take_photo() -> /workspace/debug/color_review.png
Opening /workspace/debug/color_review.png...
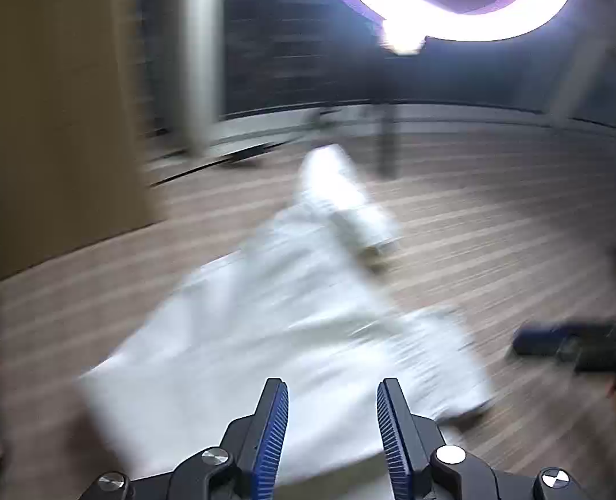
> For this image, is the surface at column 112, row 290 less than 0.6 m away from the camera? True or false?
True
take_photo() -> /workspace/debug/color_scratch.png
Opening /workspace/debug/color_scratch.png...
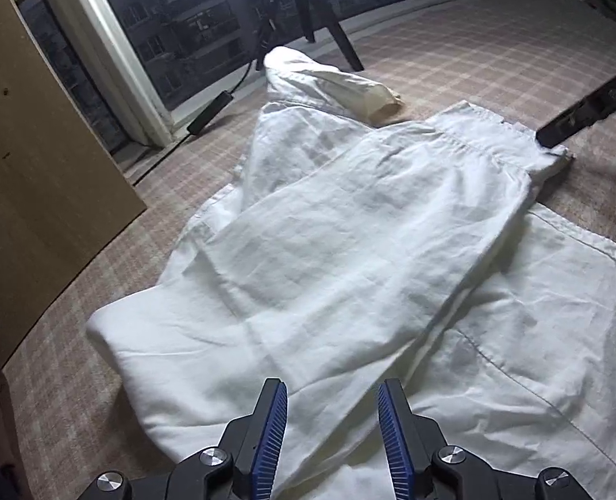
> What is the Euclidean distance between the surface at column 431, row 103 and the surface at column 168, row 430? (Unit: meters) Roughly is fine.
Around 0.38 m
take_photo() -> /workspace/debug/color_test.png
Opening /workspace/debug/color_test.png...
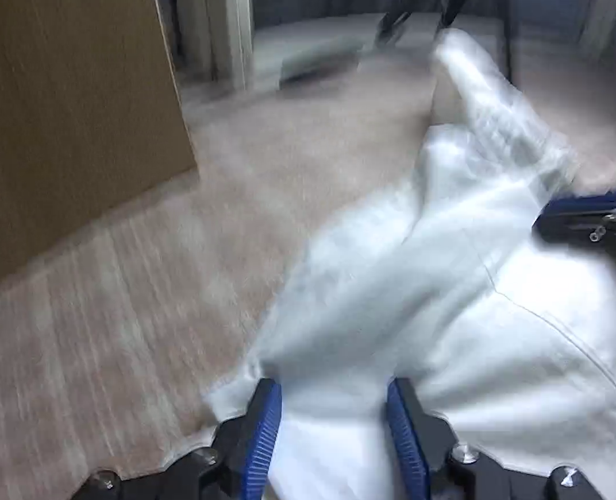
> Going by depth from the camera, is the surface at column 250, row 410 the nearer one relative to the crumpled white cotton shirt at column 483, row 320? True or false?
True
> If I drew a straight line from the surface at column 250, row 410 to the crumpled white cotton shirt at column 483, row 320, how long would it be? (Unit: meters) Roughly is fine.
Around 0.09 m
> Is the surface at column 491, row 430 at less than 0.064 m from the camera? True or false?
False
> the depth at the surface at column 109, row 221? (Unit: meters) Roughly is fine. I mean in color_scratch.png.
Around 0.35 m
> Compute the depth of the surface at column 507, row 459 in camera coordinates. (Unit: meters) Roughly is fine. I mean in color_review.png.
Around 0.26 m
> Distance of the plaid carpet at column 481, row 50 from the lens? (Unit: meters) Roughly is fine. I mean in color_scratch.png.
Around 0.42 m
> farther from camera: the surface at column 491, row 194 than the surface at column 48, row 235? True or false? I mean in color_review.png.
True
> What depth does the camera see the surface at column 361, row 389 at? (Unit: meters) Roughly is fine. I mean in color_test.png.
Around 0.12 m
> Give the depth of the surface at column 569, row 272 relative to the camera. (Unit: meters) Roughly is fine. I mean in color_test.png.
Around 0.14 m
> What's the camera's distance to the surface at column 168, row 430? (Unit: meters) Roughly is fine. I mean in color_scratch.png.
Around 0.16 m
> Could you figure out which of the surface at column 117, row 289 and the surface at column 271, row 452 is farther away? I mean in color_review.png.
The surface at column 117, row 289
